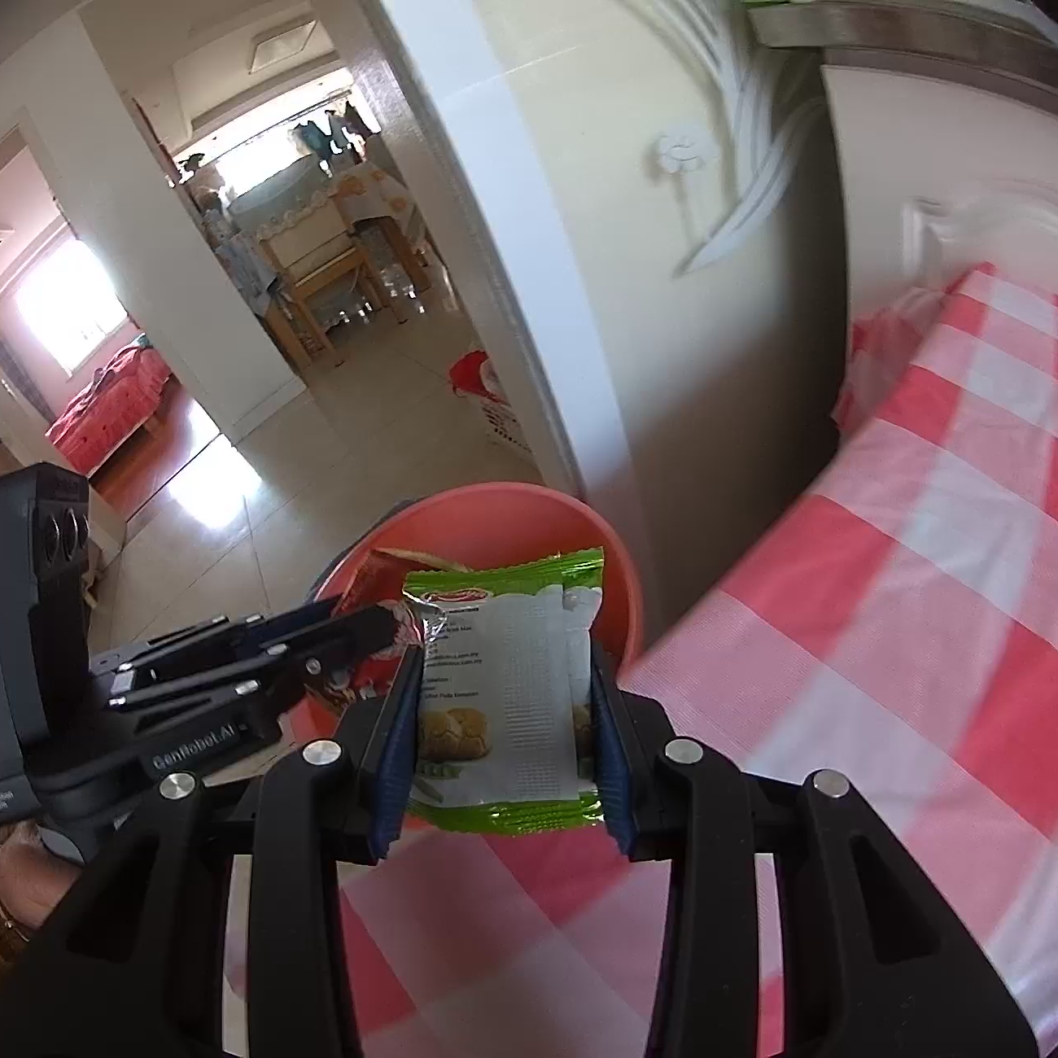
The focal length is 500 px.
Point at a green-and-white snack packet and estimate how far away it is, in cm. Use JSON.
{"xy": [504, 740], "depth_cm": 9.6}
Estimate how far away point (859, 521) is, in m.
0.149
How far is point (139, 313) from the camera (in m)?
1.470
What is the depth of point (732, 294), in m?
0.407
